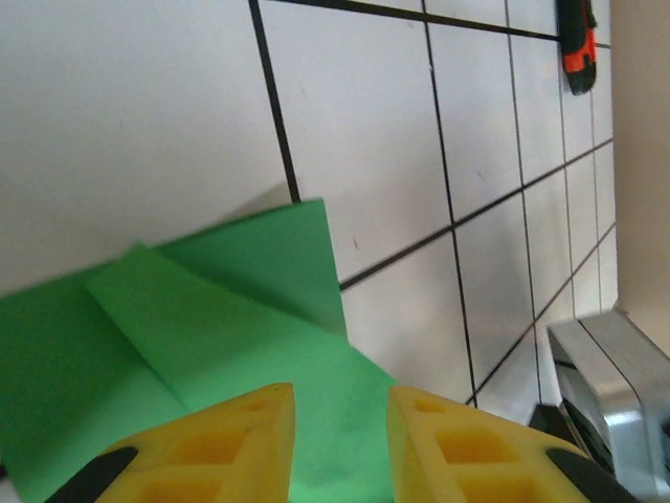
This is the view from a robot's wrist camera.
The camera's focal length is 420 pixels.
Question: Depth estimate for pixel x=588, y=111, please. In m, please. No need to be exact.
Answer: Estimated at 0.40 m.

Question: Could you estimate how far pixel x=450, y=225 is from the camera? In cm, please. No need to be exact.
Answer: 21 cm.

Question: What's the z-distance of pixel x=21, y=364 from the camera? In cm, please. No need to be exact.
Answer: Maybe 9 cm.

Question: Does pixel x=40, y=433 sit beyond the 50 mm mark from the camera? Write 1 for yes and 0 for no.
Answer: 1

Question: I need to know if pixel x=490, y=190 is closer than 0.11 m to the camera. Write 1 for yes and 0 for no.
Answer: 0

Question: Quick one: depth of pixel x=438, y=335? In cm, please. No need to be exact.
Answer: Roughly 21 cm.

